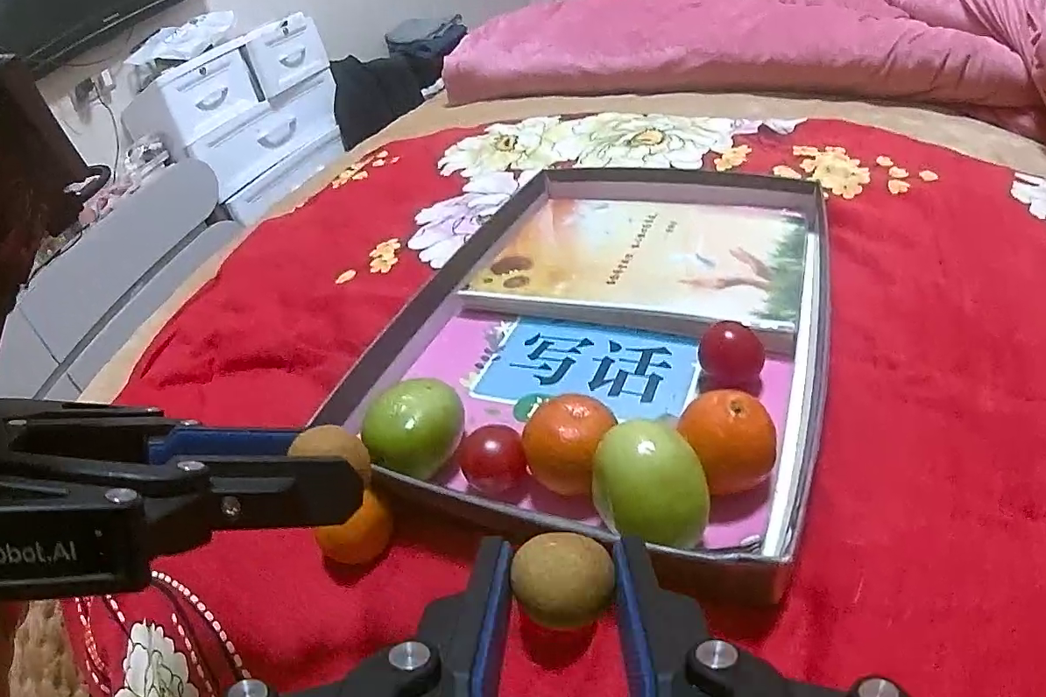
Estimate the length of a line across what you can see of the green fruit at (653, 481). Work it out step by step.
Actual span ~ 4.1 cm
Edge pixels: (593, 471), (708, 491)
Span in the image = sqrt((708 - 593)**2 + (491 - 471)**2) = 117 px
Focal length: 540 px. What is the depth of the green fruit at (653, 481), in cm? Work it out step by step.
Depth = focal length * actual span / span in the image = 540 * 4.1 / 117 = 18.9 cm
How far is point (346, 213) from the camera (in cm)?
49.8
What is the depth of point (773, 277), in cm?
29.5
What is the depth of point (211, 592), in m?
0.225
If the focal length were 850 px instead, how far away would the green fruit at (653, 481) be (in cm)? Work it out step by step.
Depth = focal length * actual span / span in the image = 850 * 4.1 / 117 = 29.8 cm
